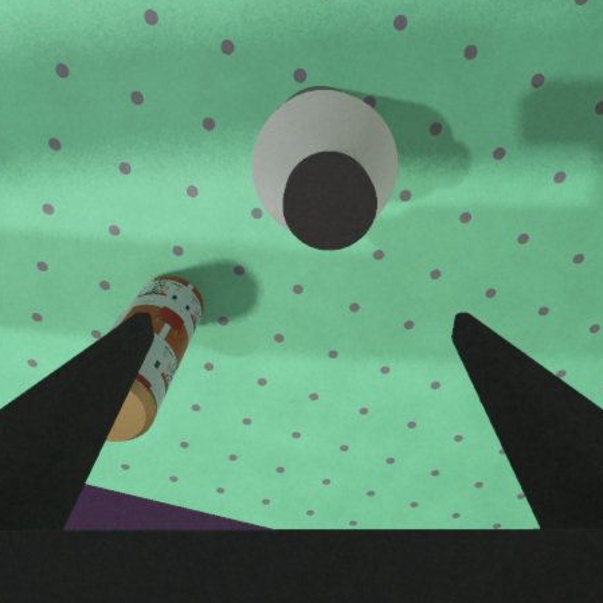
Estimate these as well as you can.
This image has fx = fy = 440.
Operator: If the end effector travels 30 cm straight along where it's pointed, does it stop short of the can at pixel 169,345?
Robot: nope
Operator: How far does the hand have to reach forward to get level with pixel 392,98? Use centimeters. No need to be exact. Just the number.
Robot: 20
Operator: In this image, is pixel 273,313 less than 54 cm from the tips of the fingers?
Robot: yep
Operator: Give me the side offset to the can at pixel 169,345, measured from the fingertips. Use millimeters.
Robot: left by 88
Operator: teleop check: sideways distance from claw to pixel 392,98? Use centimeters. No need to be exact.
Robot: right by 6
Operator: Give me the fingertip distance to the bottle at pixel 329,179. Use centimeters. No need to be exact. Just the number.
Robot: 5
